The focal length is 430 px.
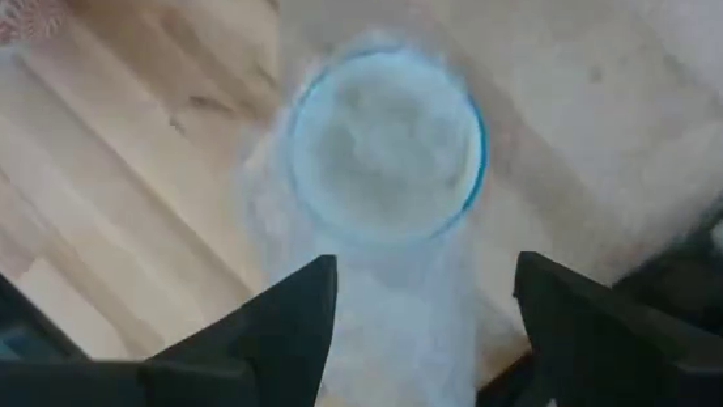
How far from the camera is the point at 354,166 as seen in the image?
282 mm

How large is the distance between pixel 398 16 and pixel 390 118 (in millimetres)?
64

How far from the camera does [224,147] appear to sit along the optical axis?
0.29 meters

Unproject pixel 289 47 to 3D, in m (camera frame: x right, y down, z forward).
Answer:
(-0.047, -0.102, 0.278)

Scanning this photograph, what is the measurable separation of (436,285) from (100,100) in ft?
0.89

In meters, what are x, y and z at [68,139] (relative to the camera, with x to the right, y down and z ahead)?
(-0.211, -0.046, 0.315)

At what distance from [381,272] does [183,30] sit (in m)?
0.21

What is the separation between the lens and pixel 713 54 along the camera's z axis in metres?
0.24

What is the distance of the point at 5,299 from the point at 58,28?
211 mm

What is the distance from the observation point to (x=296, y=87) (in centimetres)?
28.0

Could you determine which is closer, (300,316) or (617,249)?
(300,316)

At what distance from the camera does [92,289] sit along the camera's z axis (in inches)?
13.05

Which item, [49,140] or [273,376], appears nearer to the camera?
[273,376]

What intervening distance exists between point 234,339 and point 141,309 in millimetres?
304

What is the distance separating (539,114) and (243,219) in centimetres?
20.9

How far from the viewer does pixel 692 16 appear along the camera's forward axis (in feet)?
0.78

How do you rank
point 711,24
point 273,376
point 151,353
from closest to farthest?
1. point 273,376
2. point 711,24
3. point 151,353

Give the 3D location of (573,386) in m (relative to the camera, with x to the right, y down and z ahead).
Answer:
(0.040, 0.035, 0.079)

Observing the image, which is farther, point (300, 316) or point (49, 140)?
point (49, 140)

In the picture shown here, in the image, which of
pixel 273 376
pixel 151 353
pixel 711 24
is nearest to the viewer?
pixel 273 376

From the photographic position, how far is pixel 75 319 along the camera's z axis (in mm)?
337

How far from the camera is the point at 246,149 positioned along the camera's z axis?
291 millimetres

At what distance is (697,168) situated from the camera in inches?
10.05
